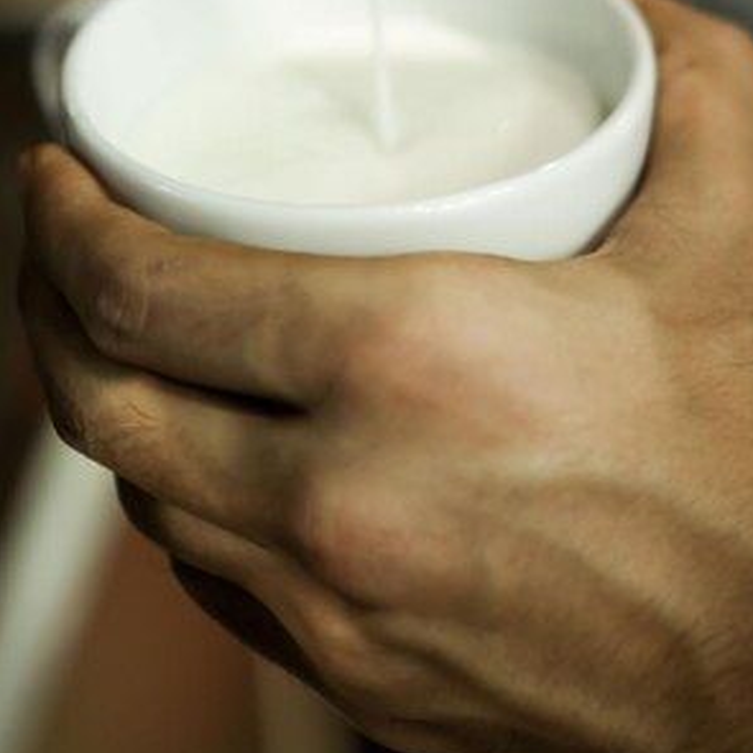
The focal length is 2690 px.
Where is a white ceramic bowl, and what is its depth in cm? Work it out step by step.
Pixel: (335, 1)
Edges: (65, 57), (652, 93)
Size in pixels = √((652 - 65)² + (93 - 57)²) = 588 px
Real size ≈ 9.8 cm
Distance from the camera = focal length · real size / size in pixels = 2690 · 9.8 / 588 = 44.8 cm
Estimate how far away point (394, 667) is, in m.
0.40
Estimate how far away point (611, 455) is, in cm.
39.4
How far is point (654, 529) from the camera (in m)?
0.40
